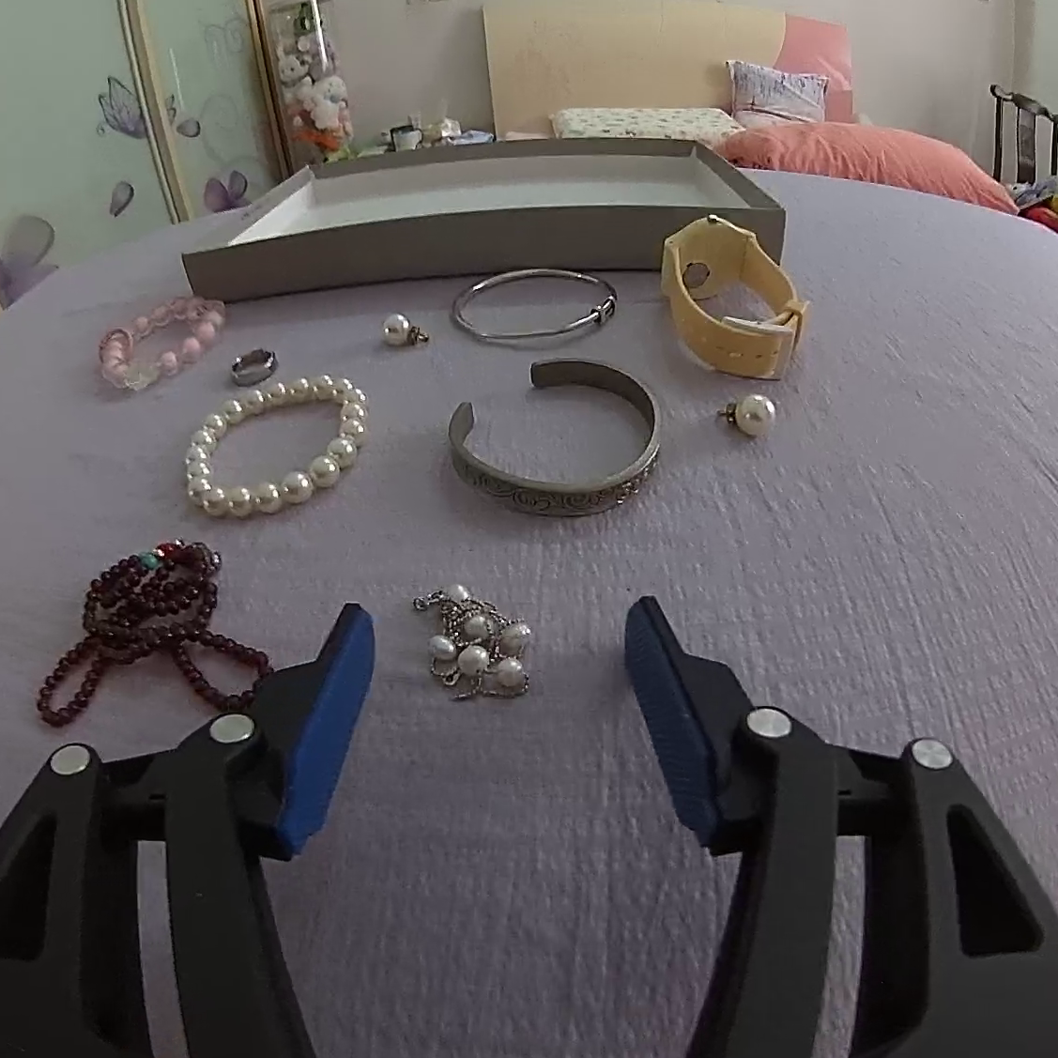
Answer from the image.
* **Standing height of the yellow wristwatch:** 3.3 cm.
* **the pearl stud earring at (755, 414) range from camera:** 16.8 cm.
